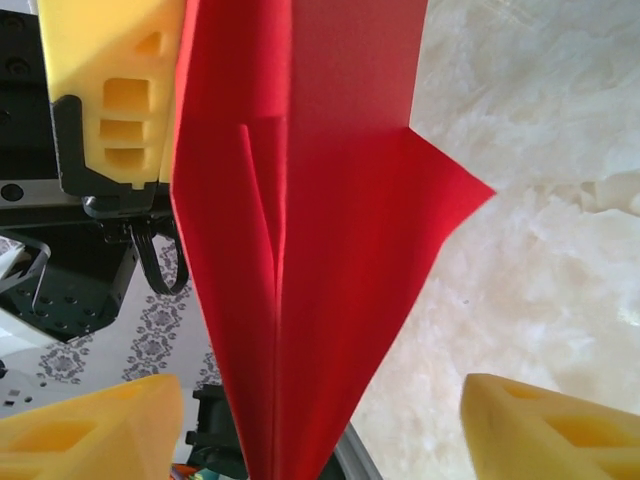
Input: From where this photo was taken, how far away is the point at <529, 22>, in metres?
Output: It's roughly 0.342 metres from the lens.
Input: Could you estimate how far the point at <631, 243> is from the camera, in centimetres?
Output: Maybe 21.5 centimetres.
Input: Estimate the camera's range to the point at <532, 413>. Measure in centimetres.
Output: It's 6.9 centimetres away.
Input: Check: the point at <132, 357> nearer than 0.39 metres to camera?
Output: no
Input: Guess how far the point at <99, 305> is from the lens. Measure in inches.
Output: 9.1 inches from the camera.
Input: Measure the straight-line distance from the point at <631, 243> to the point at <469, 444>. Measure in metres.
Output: Somewhere around 0.192 metres.
